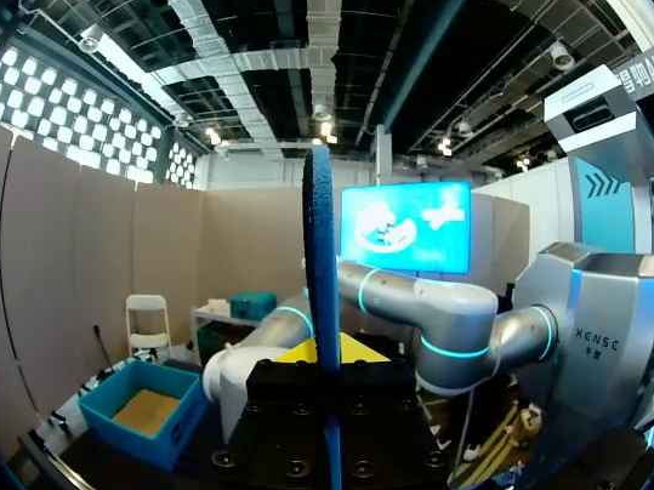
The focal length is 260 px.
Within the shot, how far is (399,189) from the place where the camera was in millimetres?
1811

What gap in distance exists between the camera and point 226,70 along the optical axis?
148.80 inches

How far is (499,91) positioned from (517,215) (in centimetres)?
355.5

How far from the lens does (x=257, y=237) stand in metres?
2.549

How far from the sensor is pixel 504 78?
11.214 ft

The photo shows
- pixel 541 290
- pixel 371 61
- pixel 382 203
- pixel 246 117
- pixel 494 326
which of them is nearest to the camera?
pixel 494 326

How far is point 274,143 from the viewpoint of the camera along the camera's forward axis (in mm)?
6917

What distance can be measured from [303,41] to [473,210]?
3.974 meters

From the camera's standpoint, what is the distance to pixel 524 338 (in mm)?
343

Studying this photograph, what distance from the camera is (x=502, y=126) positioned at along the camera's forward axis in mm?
5140

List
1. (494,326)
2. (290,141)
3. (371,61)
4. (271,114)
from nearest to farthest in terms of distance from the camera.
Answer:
1. (494,326)
2. (371,61)
3. (271,114)
4. (290,141)

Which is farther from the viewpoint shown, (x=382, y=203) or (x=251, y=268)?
(x=251, y=268)

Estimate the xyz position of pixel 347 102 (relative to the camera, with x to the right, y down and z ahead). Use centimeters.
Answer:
(52.1, -369.6, 592.5)

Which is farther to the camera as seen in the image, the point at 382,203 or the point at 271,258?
the point at 271,258

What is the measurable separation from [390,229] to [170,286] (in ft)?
7.522

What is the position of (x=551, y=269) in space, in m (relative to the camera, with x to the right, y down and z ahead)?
(0.456, 0.056, 0.373)

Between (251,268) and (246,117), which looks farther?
(246,117)

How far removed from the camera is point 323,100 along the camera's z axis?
5.077 meters

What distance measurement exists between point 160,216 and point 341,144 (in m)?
6.262

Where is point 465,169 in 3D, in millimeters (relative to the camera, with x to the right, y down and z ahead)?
(4479, -2434, 7201)

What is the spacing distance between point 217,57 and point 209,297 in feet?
13.195

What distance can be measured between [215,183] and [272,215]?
6508 mm

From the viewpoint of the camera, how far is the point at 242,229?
2581 millimetres
